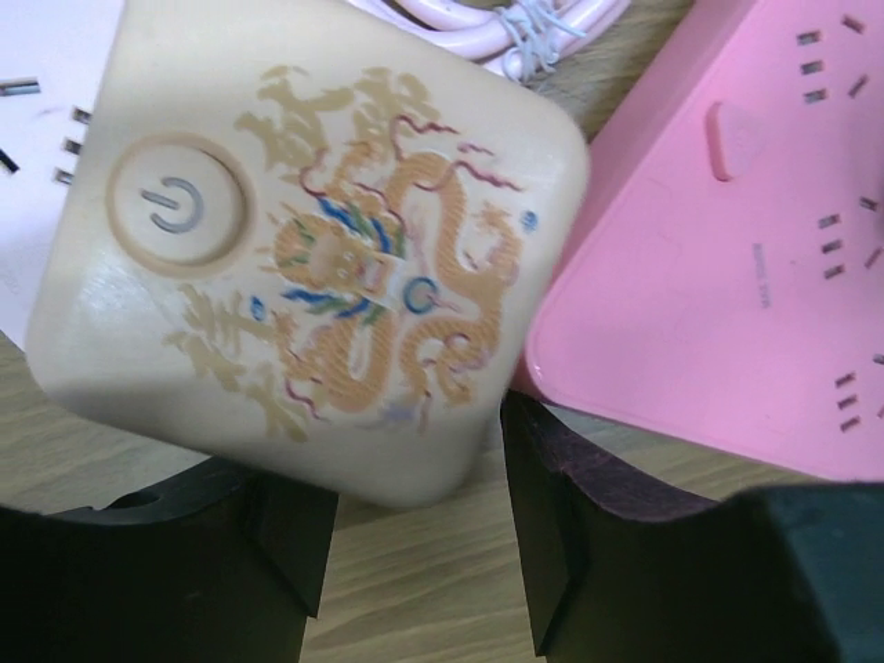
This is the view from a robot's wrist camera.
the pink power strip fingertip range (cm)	7.5
